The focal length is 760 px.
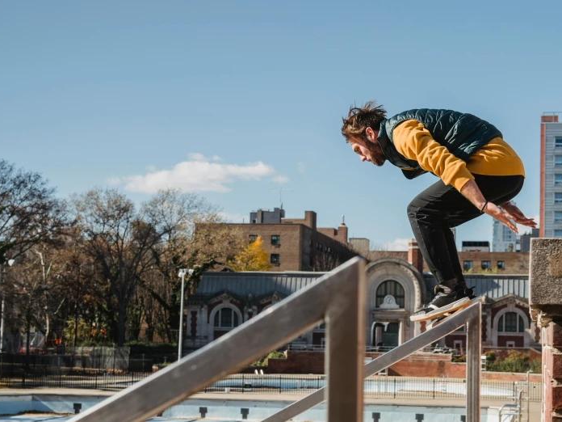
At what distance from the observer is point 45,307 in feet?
162

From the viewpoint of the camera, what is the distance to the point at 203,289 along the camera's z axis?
5294 centimetres

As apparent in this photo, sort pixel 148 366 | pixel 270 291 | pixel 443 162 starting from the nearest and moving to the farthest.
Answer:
pixel 443 162 → pixel 148 366 → pixel 270 291

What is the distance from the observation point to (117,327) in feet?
180

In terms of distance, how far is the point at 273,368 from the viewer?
42.2 m

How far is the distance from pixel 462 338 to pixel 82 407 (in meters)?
29.2

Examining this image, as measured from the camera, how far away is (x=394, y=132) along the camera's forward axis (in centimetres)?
374

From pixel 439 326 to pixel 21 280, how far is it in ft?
163

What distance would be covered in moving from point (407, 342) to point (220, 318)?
1976 inches

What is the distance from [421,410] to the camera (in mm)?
25629

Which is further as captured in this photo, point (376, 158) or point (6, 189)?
point (6, 189)

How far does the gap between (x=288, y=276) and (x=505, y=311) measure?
48.2 ft

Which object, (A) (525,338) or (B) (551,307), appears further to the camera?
(A) (525,338)

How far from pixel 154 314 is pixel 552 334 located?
199ft

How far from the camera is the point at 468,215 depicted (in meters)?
4.00

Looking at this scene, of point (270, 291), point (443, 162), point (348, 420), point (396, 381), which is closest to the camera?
point (348, 420)

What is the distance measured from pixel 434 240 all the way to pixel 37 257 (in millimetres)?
52843

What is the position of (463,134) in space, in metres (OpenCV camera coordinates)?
(0.90, -0.38, 3.75)

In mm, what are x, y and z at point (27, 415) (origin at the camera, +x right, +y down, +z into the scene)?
(-8731, 7012, 26428)

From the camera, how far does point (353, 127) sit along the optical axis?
4029mm

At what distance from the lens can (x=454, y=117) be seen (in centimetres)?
381

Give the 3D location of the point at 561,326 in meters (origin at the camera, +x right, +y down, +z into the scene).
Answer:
(1.34, 0.55, 3.63)
